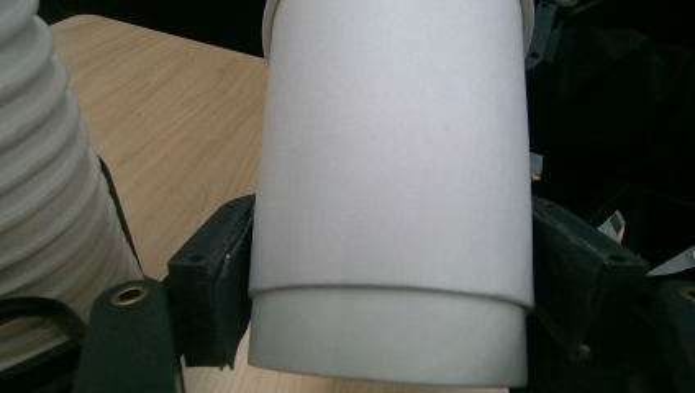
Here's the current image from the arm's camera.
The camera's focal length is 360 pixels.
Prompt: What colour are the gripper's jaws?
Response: black

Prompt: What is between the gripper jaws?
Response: a white cup

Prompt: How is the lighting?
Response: dim, with a dark background

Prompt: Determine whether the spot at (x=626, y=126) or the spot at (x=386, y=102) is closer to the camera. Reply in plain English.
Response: In this photo, of the spot at (x=626, y=126) and the spot at (x=386, y=102), the one closer to the camera is the spot at (x=386, y=102).

